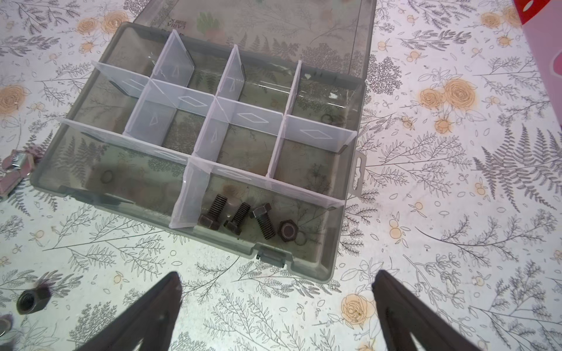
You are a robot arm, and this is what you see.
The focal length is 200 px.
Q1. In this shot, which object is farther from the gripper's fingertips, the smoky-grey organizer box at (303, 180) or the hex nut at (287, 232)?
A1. the smoky-grey organizer box

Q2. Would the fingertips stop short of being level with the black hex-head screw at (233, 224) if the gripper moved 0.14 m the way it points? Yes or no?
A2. no

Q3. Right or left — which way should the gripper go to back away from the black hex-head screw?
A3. right

